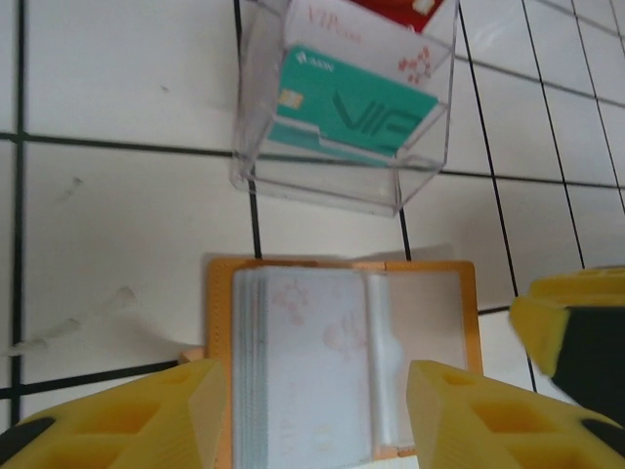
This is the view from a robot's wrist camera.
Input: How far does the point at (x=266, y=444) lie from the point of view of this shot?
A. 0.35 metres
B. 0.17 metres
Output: B.
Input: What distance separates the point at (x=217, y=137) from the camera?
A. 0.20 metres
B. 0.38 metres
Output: A.
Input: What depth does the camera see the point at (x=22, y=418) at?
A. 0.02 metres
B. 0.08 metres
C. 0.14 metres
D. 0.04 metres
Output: C.
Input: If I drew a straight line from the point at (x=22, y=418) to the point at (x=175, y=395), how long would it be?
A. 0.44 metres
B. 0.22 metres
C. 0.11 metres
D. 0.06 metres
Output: C.
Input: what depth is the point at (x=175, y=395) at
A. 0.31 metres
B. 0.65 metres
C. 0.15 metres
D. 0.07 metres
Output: D.
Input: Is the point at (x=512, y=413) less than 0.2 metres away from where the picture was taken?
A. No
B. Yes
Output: B.
